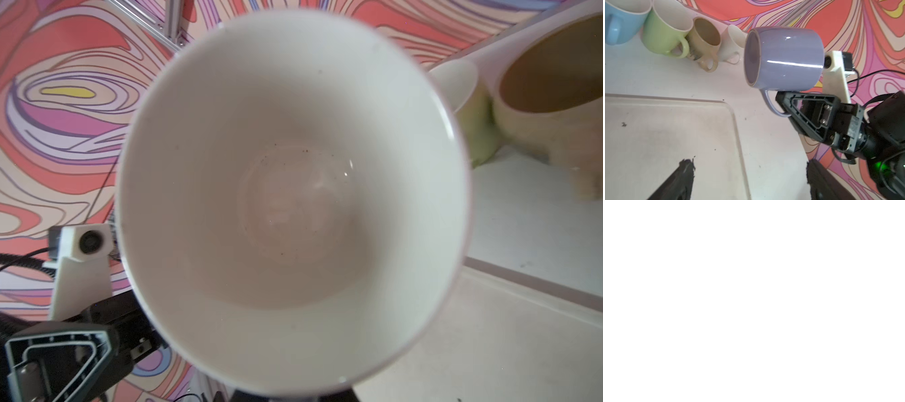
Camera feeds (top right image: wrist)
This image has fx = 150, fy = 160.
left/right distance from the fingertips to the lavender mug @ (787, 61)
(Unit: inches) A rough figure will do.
2 in right

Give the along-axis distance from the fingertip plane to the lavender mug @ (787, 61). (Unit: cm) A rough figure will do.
about 11 cm

